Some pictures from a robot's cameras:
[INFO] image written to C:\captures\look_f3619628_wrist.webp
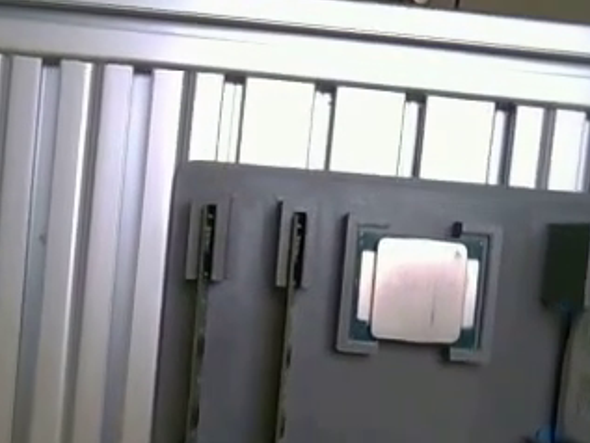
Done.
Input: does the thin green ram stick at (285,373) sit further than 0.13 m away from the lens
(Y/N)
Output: Y
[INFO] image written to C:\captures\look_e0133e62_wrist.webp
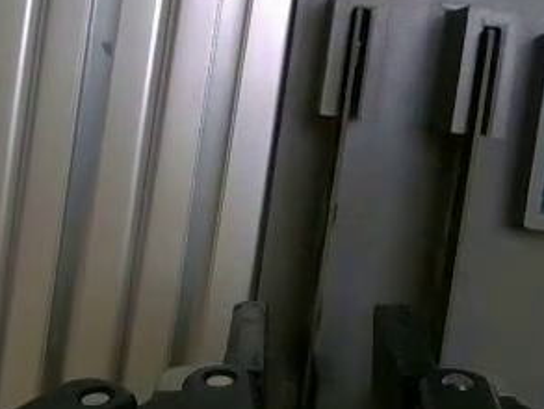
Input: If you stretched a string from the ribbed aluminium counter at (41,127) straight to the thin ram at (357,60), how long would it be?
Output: 0.100 m
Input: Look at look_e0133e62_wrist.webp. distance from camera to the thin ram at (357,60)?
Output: 0.196 m
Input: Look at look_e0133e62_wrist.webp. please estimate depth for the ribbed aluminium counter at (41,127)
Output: 0.225 m
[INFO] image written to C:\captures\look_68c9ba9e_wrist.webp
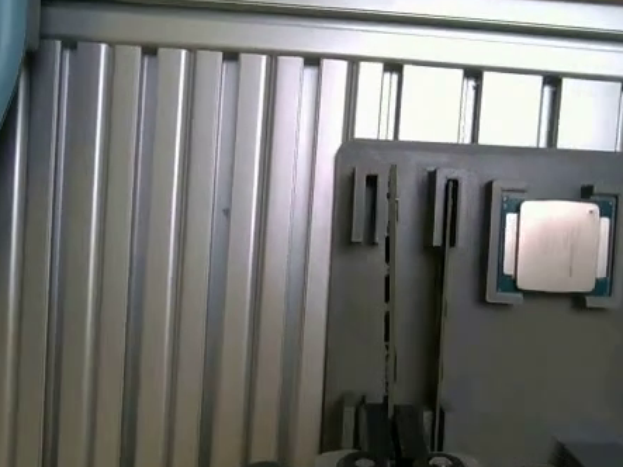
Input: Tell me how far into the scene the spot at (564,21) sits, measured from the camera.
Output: 0.270 m
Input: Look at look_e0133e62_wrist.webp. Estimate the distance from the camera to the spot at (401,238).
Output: 0.225 m
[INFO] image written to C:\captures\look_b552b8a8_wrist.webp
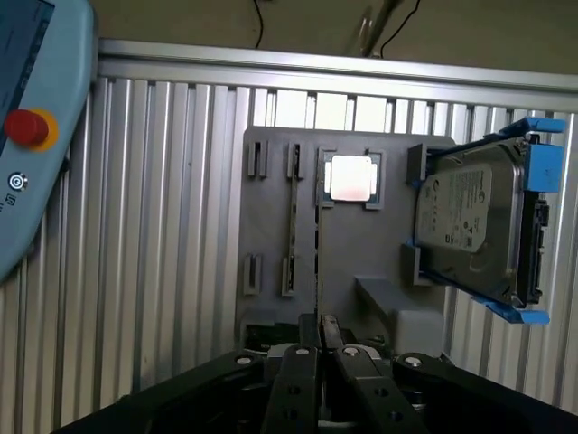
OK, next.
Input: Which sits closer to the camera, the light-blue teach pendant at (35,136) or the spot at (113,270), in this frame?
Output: The light-blue teach pendant at (35,136)
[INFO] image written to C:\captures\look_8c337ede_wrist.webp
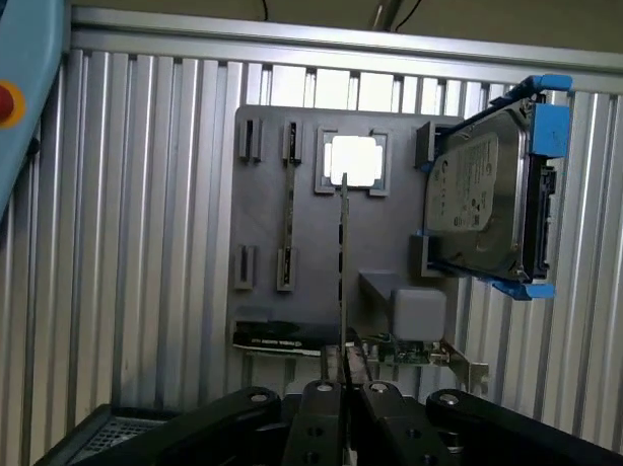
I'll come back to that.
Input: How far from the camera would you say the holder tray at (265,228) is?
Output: 0.355 m
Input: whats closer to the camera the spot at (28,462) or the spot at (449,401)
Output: The spot at (449,401)
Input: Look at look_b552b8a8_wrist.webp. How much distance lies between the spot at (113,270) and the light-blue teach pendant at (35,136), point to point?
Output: 0.141 m
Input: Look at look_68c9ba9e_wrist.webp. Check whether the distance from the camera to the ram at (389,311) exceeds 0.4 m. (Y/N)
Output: N
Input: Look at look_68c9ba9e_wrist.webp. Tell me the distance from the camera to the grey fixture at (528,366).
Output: 0.263 m
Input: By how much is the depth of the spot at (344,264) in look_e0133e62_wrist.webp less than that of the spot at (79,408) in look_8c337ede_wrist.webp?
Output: 0.129 m
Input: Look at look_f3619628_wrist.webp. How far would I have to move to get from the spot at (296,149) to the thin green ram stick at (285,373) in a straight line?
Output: 0.096 m
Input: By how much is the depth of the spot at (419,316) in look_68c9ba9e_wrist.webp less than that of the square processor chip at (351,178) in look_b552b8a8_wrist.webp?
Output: 0.068 m
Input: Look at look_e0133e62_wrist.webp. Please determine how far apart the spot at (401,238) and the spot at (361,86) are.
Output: 0.053 m
